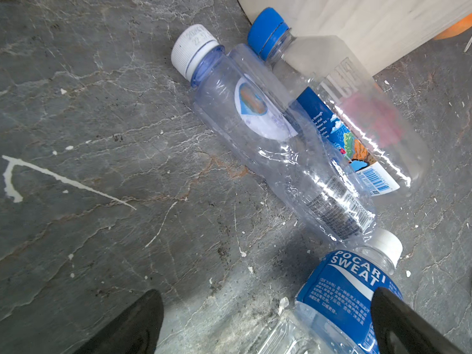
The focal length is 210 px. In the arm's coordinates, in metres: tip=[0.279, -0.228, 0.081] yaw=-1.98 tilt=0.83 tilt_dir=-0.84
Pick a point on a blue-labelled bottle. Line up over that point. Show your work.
Blue-labelled bottle: pixel (400, 154)
Where the gripper would land: (226, 281)
Error right in the picture ≈ 0.120 m
Error up in the picture ≈ 0.087 m
Picture right, in the arm's axes = (cos(yaw), sin(yaw)) = (cos(-1.98), sin(-1.98)) = (-0.398, -0.917)
Picture up, in the arm's axes = (-sin(yaw), cos(yaw)) = (0.917, -0.398)
Move = error right × picture right + error up × picture up = 0.120 × (-0.398, -0.917) + 0.087 × (0.917, -0.398) = (0.032, -0.145) m
New position = tip + move = (0.279, -0.228) + (0.032, -0.145) = (0.311, -0.373) m
Length of the move = √(0.032² + (-0.145)²) = 0.148 m
Lined up before the move (within 0.02 m)? 0.148 ≥ 0.02, so no
